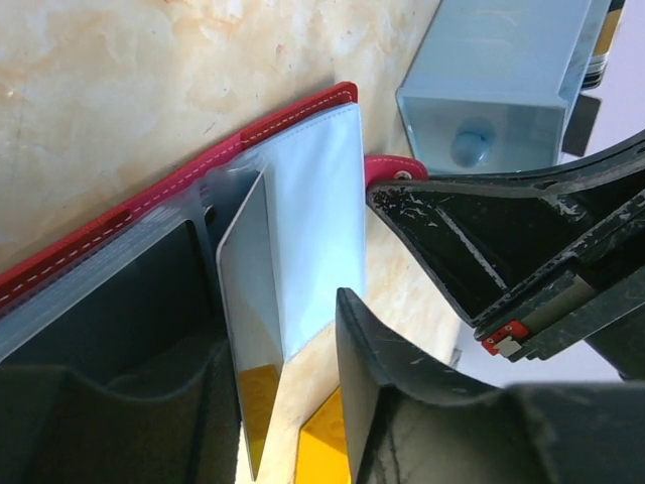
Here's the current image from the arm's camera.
Which is nearer to us in this shot, pixel (x=109, y=367) or pixel (x=389, y=312)?
Answer: pixel (x=109, y=367)
Pixel (x=373, y=222) closer than pixel (x=426, y=180)?
Answer: No
How far back from the lens is pixel (x=406, y=251)? (in centimeters) A rough figure will do. Leave out the unit.
Answer: 32
How far apart are pixel (x=406, y=251) and pixel (x=373, y=222) in real space, point to point? (in centimeters) A rough figure will do. Leave out the unit.
Answer: 8
